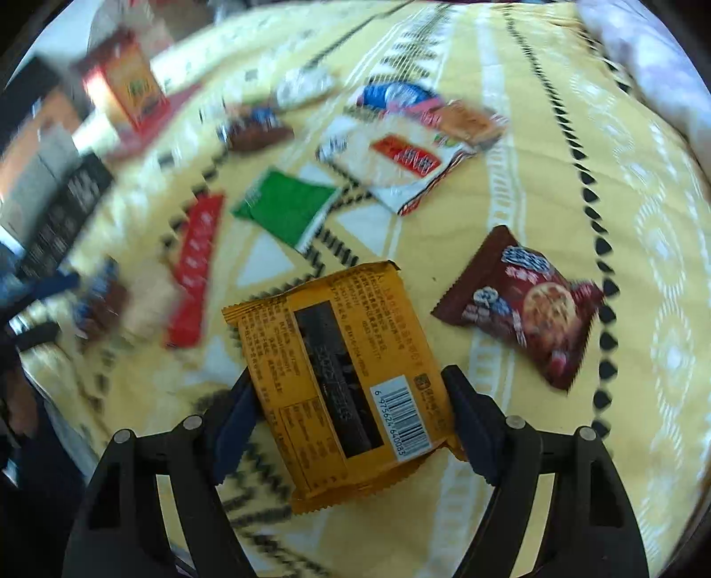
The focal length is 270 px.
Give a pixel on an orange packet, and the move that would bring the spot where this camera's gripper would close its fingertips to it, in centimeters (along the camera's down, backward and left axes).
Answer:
(338, 365), offset (-1.1, 3.1, 0.7)

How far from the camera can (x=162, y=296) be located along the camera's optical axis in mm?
151

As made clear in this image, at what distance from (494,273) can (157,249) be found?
24.0 cm

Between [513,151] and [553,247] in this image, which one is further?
[513,151]

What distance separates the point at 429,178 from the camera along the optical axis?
0.157 metres

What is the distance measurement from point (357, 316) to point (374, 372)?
2.3 cm

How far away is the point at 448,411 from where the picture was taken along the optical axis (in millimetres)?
94

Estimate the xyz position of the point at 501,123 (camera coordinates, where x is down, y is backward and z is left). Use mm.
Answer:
(-158, -186, -134)

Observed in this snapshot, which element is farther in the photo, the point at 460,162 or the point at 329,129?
the point at 329,129

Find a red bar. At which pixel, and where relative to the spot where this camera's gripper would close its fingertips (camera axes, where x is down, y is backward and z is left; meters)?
(196,262), offset (-0.060, -0.036, 0.112)

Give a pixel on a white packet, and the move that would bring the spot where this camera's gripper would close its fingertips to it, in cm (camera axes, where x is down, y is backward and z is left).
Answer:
(391,160), offset (-12.5, -3.2, -2.2)

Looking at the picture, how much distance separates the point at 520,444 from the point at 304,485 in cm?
7.9

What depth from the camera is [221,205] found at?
182mm

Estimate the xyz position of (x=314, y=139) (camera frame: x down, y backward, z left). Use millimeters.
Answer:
(-130, -199, 34)

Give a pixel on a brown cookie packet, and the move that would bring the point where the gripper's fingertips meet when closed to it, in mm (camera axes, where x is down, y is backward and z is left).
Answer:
[525,307], offset (-31, 15, -81)

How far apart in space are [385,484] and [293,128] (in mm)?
267

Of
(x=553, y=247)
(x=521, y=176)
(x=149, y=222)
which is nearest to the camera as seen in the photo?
(x=553, y=247)

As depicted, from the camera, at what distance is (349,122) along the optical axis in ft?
0.668

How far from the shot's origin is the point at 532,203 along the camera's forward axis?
0.155 meters

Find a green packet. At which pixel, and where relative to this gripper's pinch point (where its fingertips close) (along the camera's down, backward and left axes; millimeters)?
[285,209], offset (-94, -40, 48)

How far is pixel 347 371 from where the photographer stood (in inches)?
3.84

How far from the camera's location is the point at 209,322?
0.490ft
